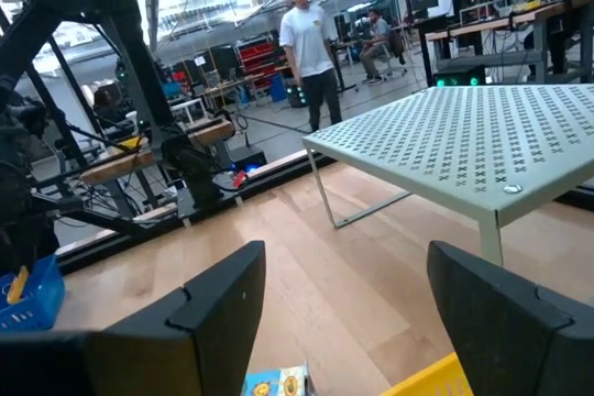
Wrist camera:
Distance of the yellow basket seen at (440, 380) from the gripper fingertips in m?
=> 0.140 meters.
